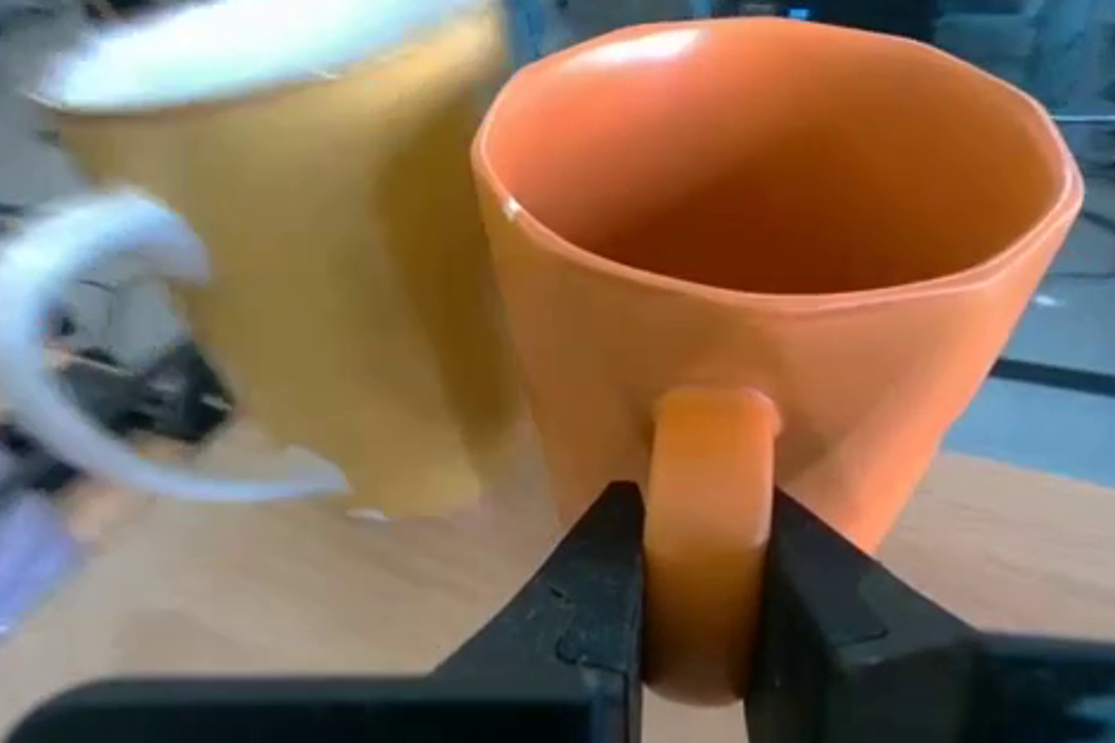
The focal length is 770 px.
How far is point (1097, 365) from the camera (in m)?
1.41
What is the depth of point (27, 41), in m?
4.03
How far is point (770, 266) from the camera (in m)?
0.16
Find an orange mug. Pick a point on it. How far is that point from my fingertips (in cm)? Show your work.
Where the fingertips would meet: pixel (666, 528), depth ≈ 10.9 cm
Orange mug: pixel (777, 192), depth ≈ 15.1 cm
Forward = object depth - fingertip depth = 15.1 - 10.9 = 4.2 cm
Right of the fingertips ≈ 2.6 cm
Down from the fingertips ≈ -5.9 cm
Total distance = √(forward² + right² + down²) = √(4.2² + 2.6² + (-5.9)²) = 7.7 cm
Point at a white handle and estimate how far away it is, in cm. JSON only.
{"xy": [110, 225], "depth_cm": 14.4}
